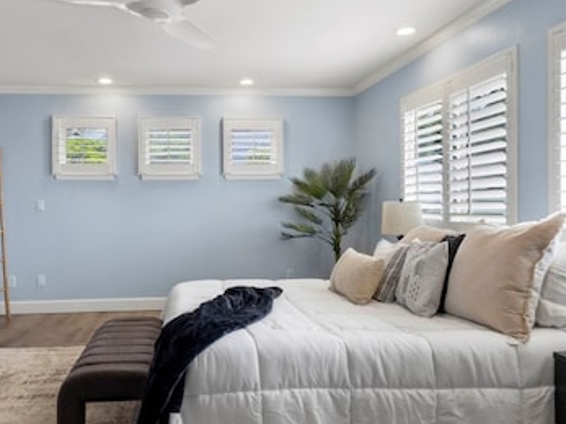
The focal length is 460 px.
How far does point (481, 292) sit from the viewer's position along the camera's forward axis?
231 centimetres

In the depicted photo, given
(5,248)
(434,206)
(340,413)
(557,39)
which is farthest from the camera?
(5,248)

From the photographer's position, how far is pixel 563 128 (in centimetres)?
270

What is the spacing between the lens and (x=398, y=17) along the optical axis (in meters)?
3.46

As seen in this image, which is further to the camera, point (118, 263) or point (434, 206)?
point (118, 263)

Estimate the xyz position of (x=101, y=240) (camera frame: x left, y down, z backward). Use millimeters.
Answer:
(2100, 328, -5072)

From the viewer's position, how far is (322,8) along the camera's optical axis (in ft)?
10.7

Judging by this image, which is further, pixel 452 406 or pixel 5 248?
pixel 5 248

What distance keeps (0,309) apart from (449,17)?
5.26 metres

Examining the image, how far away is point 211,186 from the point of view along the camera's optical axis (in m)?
5.30

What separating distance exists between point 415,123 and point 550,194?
165cm

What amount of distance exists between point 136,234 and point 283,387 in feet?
12.1

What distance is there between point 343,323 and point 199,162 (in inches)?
135

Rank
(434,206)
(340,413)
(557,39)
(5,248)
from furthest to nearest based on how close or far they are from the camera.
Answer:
(5,248)
(434,206)
(557,39)
(340,413)

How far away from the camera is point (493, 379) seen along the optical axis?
206 centimetres

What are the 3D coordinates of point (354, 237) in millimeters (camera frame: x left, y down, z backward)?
(-794, 289, -5476)

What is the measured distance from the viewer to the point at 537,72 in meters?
2.88

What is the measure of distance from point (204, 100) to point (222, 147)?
1.94ft

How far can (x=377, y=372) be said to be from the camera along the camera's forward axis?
6.51 feet

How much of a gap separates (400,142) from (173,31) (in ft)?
8.49

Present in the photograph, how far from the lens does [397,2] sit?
10.5 feet

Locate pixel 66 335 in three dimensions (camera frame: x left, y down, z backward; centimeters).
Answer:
(207, 117, -415)

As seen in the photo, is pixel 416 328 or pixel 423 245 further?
pixel 423 245
